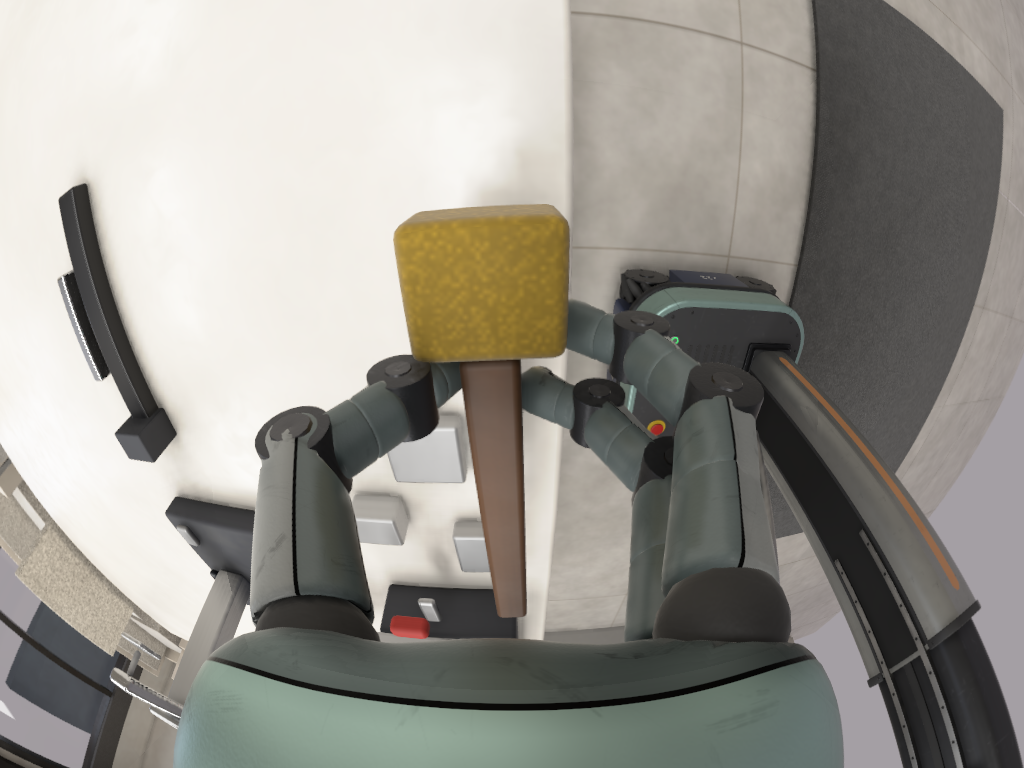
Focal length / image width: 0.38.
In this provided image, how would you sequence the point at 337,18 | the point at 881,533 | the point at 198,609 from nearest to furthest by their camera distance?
the point at 337,18
the point at 881,533
the point at 198,609

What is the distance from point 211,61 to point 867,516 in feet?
2.809

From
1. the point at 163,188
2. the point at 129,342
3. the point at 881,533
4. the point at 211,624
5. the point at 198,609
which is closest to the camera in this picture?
the point at 163,188

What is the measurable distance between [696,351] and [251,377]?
0.809m

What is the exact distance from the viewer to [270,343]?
0.211m

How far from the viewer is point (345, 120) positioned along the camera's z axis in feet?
0.477

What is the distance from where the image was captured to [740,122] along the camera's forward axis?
705 mm

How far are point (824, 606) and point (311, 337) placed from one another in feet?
15.066

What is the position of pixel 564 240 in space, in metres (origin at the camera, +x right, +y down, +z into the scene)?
(0.013, -0.034, 0.088)

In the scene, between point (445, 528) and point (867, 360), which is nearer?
point (445, 528)

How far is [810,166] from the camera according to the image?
2.422 feet

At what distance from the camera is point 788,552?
1777 millimetres

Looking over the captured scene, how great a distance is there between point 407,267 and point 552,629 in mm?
2611

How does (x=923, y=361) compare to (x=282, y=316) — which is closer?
(x=282, y=316)

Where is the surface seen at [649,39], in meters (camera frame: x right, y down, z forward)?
(0.319, -0.799, 0.614)

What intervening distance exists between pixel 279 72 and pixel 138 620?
144.43 inches

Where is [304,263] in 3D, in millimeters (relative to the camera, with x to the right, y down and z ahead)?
(-113, -65, 185)

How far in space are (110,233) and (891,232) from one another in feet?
5.595

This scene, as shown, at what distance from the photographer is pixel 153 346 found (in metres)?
0.209

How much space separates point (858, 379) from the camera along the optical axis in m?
1.088

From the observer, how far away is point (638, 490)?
0.290 ft

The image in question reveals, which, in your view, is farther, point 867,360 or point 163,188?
point 867,360

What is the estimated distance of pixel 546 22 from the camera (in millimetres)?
122
